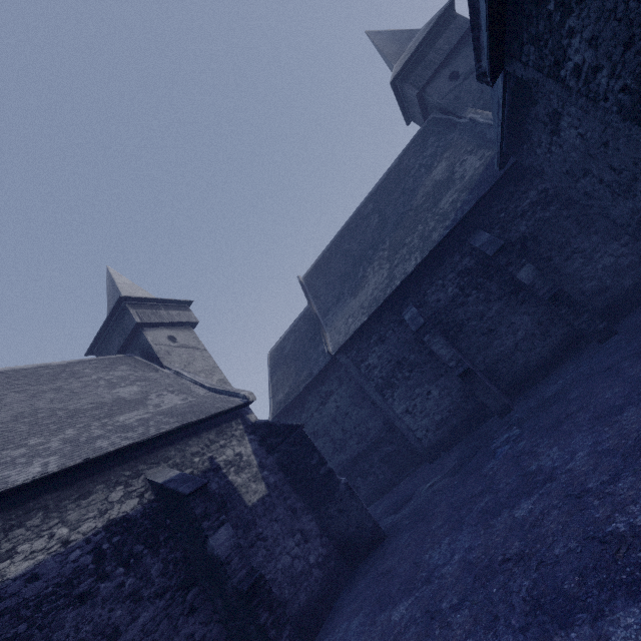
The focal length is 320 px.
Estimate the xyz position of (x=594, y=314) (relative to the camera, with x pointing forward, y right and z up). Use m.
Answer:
(11.14, 9.52, 0.19)

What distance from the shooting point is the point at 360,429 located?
17.4m

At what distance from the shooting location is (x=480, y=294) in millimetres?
13906

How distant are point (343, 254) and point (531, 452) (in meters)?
14.4

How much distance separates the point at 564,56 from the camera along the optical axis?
19.0ft

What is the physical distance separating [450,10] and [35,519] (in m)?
25.1

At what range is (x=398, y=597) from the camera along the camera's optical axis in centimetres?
717

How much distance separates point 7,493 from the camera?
6.64 meters

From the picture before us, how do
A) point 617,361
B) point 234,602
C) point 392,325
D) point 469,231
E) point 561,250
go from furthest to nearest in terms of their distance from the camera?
point 392,325
point 469,231
point 561,250
point 617,361
point 234,602

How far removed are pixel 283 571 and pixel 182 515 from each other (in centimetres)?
359

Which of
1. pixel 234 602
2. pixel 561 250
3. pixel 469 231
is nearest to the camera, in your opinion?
pixel 234 602

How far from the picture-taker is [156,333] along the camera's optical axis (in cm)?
1658

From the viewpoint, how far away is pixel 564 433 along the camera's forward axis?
7.77 metres

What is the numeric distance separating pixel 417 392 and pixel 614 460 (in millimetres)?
9746

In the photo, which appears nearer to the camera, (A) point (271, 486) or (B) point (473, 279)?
(A) point (271, 486)

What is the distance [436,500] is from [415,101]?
1933 centimetres

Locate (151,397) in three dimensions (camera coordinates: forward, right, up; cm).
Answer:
(1231, -648, -294)

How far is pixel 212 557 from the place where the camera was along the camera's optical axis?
25.2 ft

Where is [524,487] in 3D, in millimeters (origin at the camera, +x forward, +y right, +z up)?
(7070, 4496, -3679)

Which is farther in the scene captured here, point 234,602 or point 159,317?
point 159,317

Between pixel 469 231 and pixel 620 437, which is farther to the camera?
pixel 469 231

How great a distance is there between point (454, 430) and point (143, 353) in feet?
50.3

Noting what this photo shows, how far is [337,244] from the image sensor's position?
816 inches
